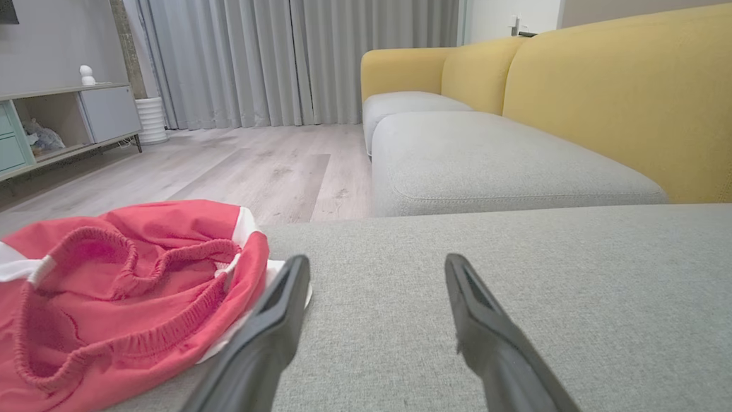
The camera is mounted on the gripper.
How far from the camera would you say the low cabinet seen at (7, 138) is? (in cm)
approximately 163 cm
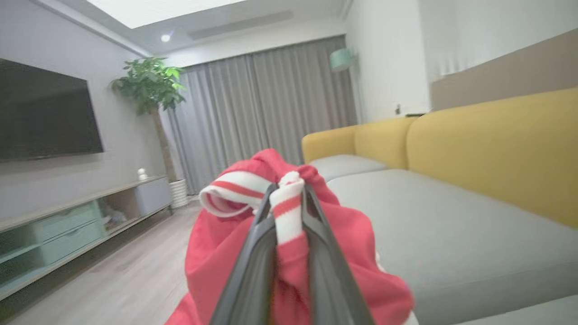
How far from the camera would you say the point at (317, 95) is? (in cm)
approximately 350 cm
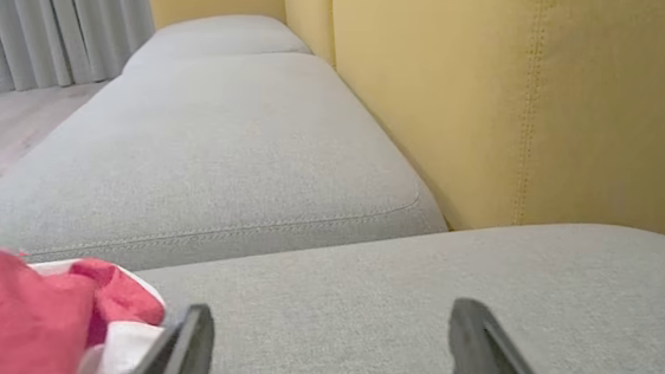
How far from the camera would you say the point at (394, 266) is? (in cm)
approximately 40 cm
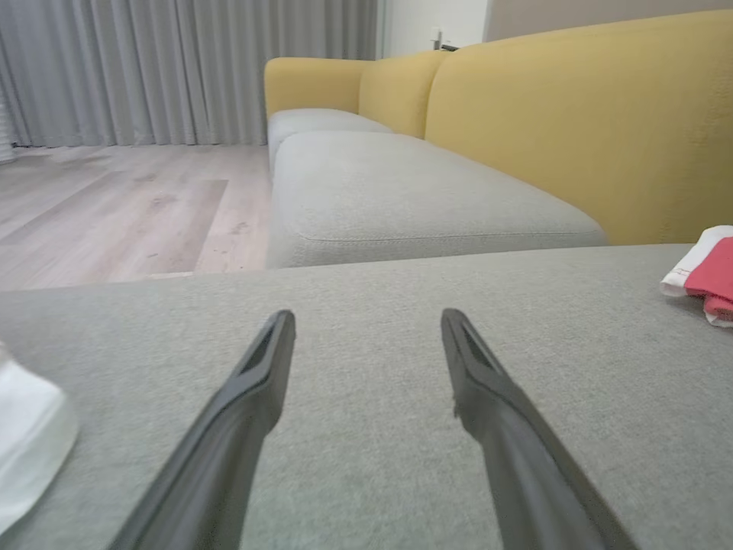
How far from the camera would you say the point at (332, 454) is? (in cm)
approximately 16 cm
